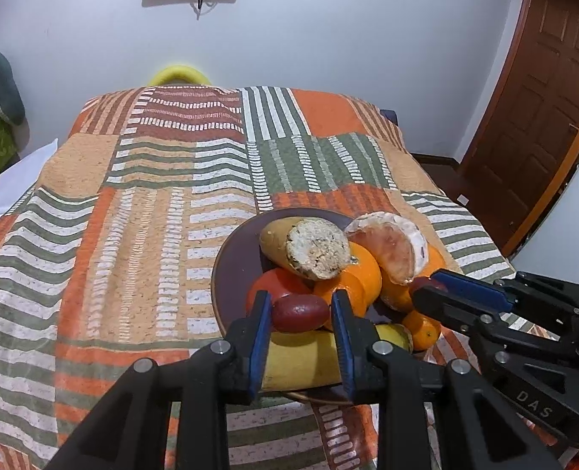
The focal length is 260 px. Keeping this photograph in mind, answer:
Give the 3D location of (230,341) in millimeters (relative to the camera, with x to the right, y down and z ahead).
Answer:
(-21, 37, 84)

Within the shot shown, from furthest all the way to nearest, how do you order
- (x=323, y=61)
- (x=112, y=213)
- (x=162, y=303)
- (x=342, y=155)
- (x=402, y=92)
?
1. (x=402, y=92)
2. (x=323, y=61)
3. (x=342, y=155)
4. (x=112, y=213)
5. (x=162, y=303)

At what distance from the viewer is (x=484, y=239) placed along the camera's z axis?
1.034 ft

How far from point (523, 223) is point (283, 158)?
3.976 ft

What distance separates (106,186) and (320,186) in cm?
27.5

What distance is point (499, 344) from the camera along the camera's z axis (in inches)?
3.18

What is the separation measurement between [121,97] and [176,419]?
0.48m

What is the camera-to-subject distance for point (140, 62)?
0.83m

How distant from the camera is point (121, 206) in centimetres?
24.3

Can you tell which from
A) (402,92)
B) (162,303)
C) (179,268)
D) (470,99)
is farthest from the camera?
(470,99)

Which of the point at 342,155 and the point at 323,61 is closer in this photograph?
the point at 342,155

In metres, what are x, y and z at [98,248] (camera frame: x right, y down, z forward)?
(-0.177, 0.013, 0.194)

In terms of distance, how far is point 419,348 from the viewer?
6.60 inches

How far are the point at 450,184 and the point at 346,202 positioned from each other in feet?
5.92

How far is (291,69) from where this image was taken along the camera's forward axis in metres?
1.08

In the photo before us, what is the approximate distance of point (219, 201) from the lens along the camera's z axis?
274mm

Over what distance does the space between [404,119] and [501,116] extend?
0.84 metres

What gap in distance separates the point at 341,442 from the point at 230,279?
145mm

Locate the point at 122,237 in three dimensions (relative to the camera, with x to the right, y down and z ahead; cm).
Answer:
(-16.1, 0.3, 21.5)

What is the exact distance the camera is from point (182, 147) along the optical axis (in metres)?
0.33

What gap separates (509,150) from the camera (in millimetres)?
1323

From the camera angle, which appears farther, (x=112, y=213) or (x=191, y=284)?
(x=112, y=213)

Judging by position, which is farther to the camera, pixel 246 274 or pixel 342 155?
pixel 342 155
